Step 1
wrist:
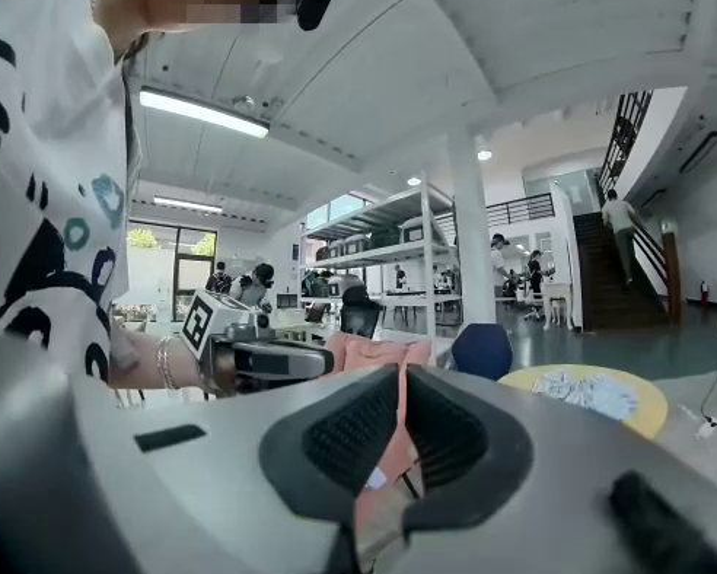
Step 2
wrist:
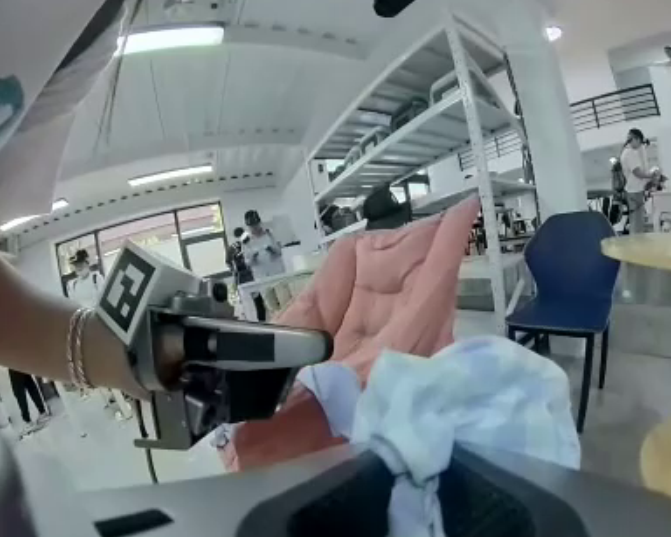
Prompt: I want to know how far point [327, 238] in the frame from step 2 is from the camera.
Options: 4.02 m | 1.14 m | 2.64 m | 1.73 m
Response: 2.64 m

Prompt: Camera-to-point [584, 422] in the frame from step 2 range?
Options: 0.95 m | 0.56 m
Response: 0.56 m

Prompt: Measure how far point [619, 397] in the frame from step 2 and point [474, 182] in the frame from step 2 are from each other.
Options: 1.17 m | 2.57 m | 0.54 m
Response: 1.17 m

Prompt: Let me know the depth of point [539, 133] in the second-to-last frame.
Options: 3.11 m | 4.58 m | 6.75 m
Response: 4.58 m

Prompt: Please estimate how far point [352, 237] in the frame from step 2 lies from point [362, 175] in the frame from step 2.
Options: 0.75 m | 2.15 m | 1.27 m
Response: 1.27 m

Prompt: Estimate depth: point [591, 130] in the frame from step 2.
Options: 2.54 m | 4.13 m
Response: 4.13 m

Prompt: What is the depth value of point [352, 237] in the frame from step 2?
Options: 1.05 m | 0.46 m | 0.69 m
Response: 1.05 m

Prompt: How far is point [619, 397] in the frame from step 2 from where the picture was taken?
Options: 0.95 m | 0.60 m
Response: 0.60 m

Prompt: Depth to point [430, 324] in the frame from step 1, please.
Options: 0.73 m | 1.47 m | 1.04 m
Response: 1.47 m

